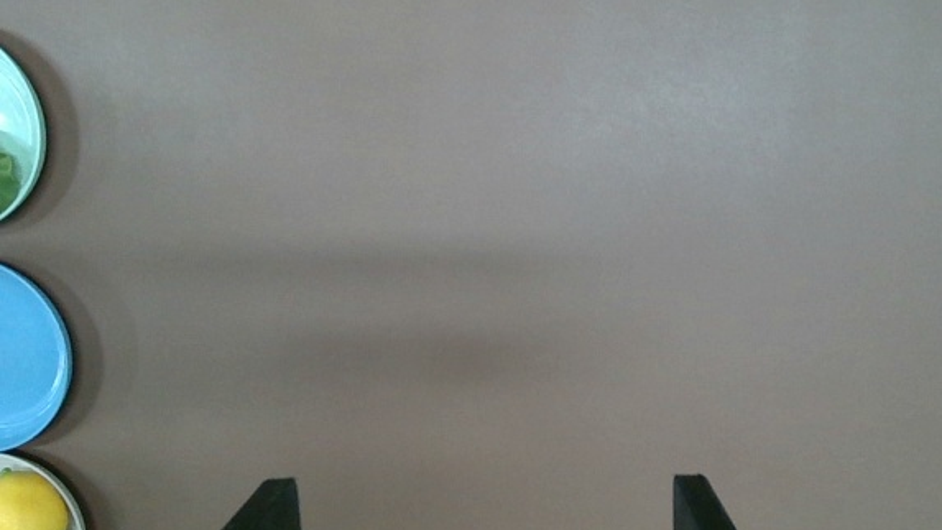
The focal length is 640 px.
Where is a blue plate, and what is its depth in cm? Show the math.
Position in the image: (35, 339)
Endpoints: (36, 287), (36, 435)
Span in the image = 435 - 287 = 148 px
True span: about 14.8 cm
Depth = focal length * true span / span in the image = 640 * 14.8 / 148 = 64.0 cm
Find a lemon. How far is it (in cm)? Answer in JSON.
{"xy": [35, 514], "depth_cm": 61.1}
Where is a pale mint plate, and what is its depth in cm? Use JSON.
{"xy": [23, 139], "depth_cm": 58.8}
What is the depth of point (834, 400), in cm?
58.6
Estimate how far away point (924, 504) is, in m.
0.59
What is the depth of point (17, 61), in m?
0.60
